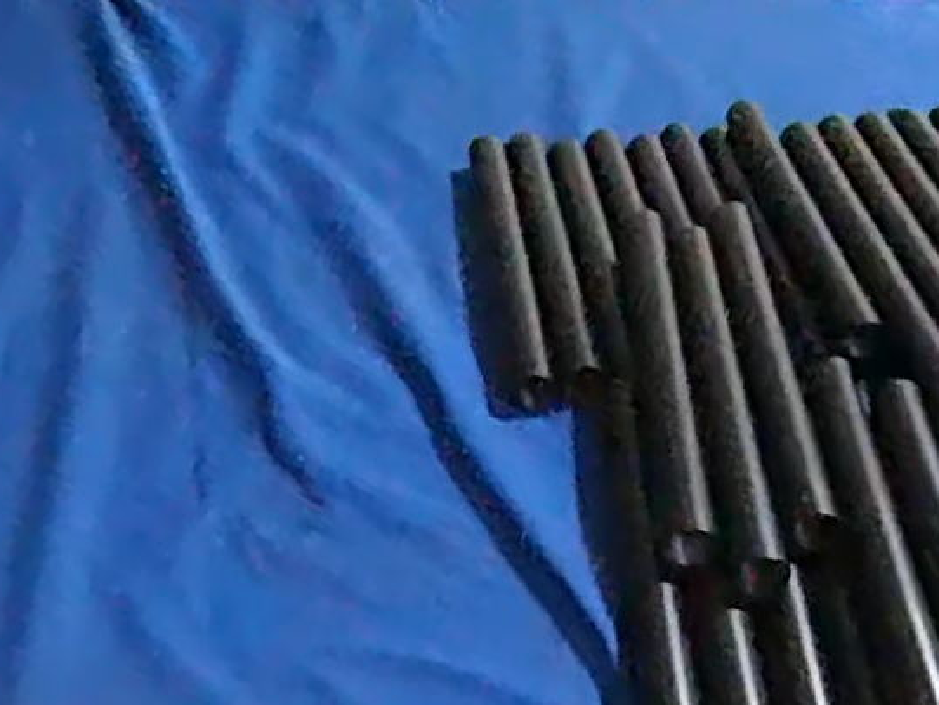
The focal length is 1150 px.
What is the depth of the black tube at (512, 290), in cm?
64.6
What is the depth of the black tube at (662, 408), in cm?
56.6
